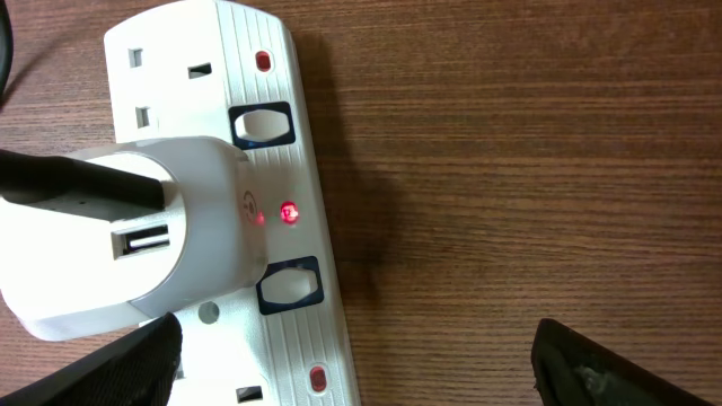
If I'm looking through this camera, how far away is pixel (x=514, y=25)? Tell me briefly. It's about 13.7cm away.
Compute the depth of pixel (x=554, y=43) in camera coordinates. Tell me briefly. The camera is 13.4cm from pixel (x=554, y=43).
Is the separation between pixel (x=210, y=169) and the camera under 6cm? No.
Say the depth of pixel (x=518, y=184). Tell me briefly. 13.2cm.
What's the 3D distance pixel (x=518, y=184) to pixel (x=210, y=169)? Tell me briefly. 10.3cm or so.
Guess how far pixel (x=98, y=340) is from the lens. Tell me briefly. The depth is 14.9cm.
